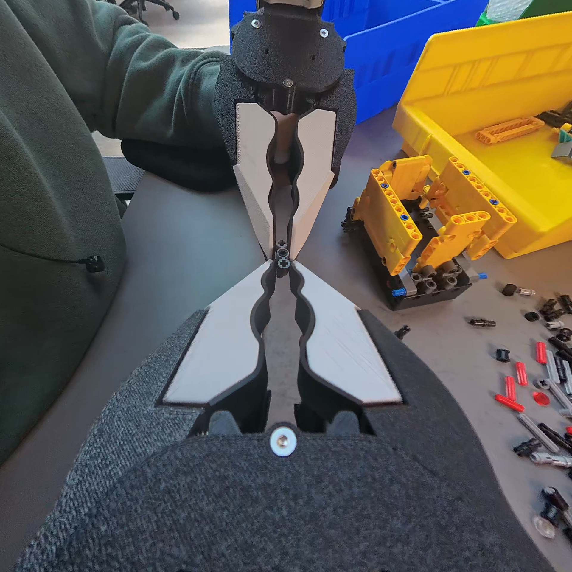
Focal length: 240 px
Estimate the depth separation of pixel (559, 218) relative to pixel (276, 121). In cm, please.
8.8 cm

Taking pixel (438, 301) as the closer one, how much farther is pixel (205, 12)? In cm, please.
250.3 cm

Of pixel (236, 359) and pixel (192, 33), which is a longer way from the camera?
pixel (192, 33)

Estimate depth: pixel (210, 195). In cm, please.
27.8 cm

